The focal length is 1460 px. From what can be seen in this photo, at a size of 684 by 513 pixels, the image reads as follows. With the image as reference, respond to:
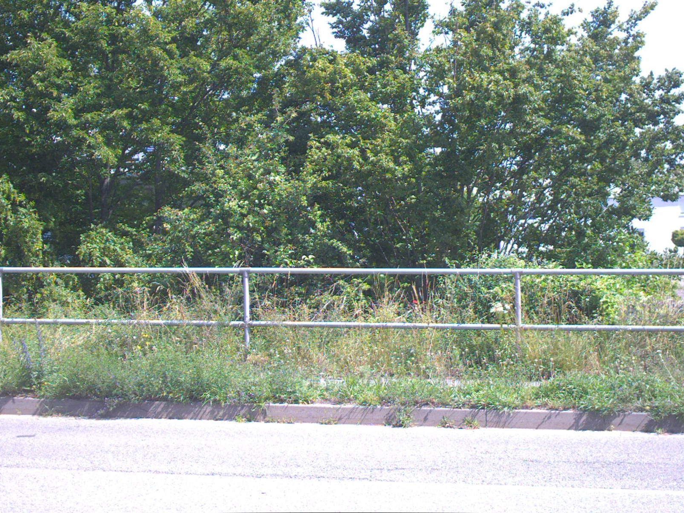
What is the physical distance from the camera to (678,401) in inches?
495

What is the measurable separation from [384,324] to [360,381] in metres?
2.80

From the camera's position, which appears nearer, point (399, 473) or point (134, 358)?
point (399, 473)

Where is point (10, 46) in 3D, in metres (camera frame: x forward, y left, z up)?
(20.39, 4.62, 2.91)

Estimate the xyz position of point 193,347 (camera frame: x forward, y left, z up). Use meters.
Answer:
(13.36, 1.35, -0.83)

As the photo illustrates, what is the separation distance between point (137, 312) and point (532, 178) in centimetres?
554

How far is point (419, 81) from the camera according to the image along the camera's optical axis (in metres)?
18.0

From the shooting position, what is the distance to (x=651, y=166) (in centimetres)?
1796

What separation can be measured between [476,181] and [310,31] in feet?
13.8

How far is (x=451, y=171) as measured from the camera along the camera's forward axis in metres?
18.2

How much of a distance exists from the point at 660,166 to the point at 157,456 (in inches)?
381

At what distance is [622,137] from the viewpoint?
18.1 meters

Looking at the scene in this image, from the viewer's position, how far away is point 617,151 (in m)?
18.3

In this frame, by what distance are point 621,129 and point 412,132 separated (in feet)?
11.2

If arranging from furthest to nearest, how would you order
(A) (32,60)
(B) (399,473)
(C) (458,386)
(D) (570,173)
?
(D) (570,173) > (A) (32,60) > (C) (458,386) > (B) (399,473)

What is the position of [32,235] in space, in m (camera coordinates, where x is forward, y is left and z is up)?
(18.46, 3.90, 0.26)

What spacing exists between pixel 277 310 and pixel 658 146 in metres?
5.13

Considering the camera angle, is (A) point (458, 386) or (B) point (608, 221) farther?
(B) point (608, 221)

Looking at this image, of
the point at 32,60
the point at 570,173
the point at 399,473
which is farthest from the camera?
the point at 570,173

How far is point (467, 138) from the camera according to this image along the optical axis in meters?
17.7

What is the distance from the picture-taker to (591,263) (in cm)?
1893

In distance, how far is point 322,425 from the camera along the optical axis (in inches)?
509

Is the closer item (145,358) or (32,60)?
(145,358)
